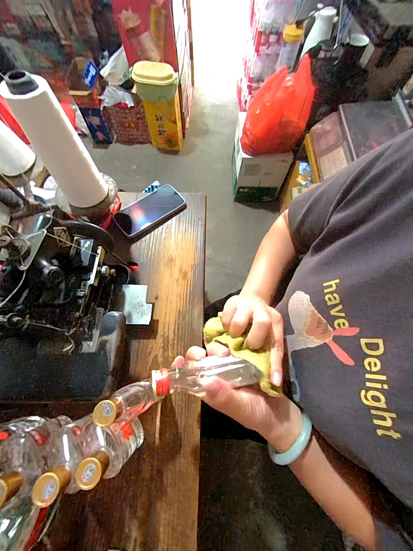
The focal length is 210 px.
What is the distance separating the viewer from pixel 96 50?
135.6cm

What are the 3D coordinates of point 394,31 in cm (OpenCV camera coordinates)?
(81.2, -105.1, 92.2)

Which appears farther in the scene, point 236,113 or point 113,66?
point 236,113

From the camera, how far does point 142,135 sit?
153.2 centimetres

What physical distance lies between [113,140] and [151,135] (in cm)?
33.7

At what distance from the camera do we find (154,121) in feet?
4.621

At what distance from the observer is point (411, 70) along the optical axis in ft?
3.375

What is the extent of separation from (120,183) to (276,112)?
3.327 feet

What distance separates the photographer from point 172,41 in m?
1.084

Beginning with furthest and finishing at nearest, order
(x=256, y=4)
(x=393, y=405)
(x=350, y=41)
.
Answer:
(x=256, y=4)
(x=350, y=41)
(x=393, y=405)

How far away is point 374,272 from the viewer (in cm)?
22.0

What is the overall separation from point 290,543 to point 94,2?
2726mm

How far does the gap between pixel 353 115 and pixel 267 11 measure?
0.874m

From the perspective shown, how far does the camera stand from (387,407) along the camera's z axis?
0.643 ft

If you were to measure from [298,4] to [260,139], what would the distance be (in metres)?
0.827

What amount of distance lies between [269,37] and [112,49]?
3.134 ft

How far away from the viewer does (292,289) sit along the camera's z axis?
307 mm

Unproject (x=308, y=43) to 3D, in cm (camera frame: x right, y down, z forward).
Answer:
(57.0, -129.3, 119.3)

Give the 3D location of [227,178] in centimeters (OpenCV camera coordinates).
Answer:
(14.3, -66.4, 146.0)

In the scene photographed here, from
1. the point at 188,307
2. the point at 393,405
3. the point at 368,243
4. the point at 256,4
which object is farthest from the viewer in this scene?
the point at 256,4

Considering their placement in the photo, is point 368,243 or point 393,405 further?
point 368,243

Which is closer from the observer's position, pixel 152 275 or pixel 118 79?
pixel 152 275

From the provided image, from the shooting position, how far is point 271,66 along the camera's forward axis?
1417 millimetres
